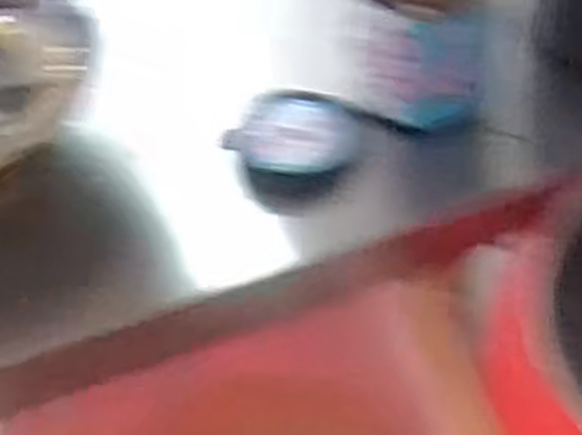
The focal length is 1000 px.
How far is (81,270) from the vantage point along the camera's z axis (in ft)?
1.85

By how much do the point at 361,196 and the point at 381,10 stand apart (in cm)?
9.8

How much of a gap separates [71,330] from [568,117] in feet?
1.10

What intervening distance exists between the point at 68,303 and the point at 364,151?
0.606ft

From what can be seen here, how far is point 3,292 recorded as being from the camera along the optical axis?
546 millimetres

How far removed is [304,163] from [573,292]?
200mm

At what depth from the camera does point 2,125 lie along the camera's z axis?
1.607 feet

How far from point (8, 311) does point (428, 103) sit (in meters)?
0.25

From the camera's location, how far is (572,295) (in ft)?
1.99

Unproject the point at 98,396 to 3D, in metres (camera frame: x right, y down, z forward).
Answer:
(-0.113, 0.106, 0.602)

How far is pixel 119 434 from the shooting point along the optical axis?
2.001 ft

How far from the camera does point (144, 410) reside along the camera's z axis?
0.60 meters

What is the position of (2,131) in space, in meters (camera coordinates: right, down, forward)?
(-0.138, -0.042, 0.490)

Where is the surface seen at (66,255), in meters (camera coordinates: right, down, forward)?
(-0.123, 0.021, 0.561)

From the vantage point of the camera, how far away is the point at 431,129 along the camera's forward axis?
1.753 ft

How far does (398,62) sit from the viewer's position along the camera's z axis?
1.676 feet

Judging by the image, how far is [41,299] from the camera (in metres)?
0.56
